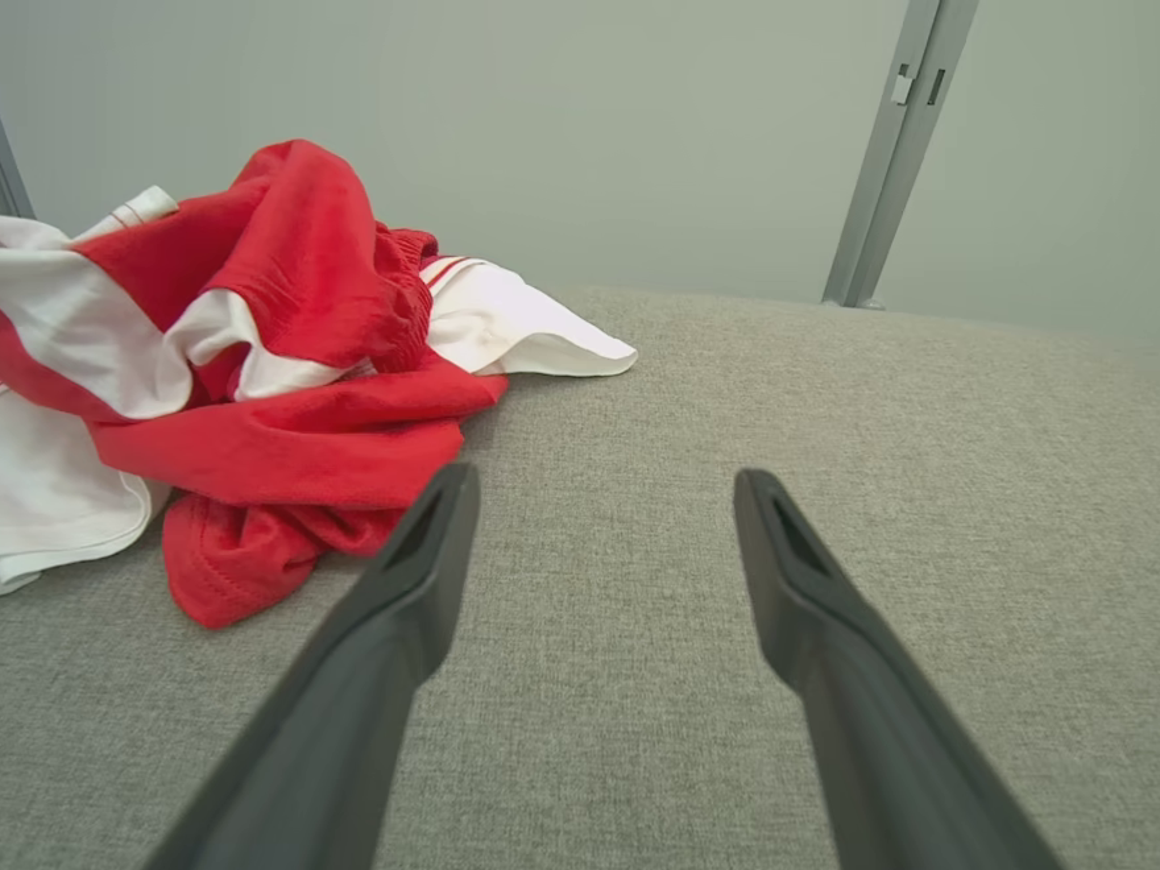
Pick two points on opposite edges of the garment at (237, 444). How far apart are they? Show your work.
Real span ≈ 13.1 cm
Opposite edges: (184, 202), (273, 602)
Apparent span = √((273 - 184)² + (602 - 202)²) = 410 px
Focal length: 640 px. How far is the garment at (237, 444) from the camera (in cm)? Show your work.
Distance from the camera = focal length × real span / apparent span = 640 × 13.1 / 410 = 20.4 cm
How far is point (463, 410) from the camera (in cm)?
25.5
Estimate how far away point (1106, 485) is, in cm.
28.4
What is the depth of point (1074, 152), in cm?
66.1
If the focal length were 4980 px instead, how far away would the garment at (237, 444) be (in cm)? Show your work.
Distance from the camera = focal length × real span / apparent span = 4980 × 13.1 / 410 = 159.1 cm
